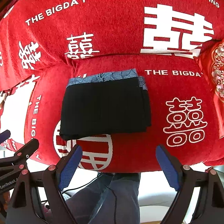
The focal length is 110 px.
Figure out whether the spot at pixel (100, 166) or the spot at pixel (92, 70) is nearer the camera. the spot at pixel (100, 166)
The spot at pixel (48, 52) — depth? 39.3 centimeters
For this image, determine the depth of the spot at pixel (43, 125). 41.3 centimeters
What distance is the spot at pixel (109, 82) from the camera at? 31.5 centimeters
